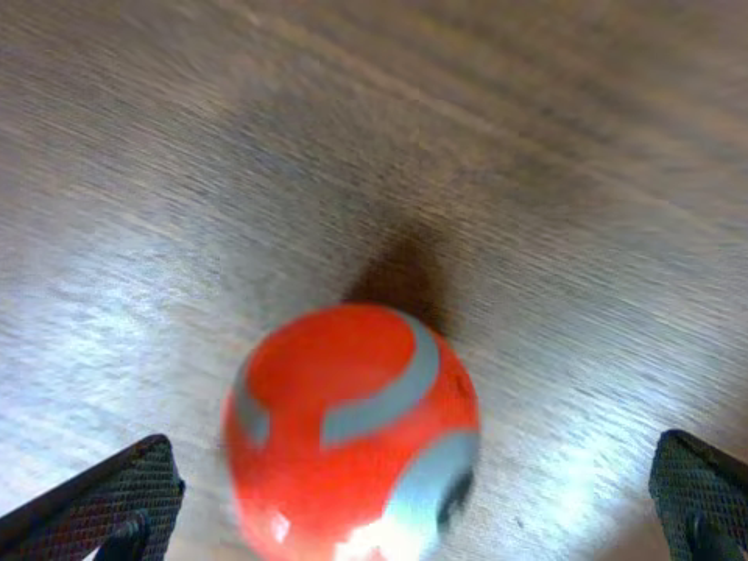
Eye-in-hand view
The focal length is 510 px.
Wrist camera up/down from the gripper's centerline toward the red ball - up
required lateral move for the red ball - left
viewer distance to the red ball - 4 inches
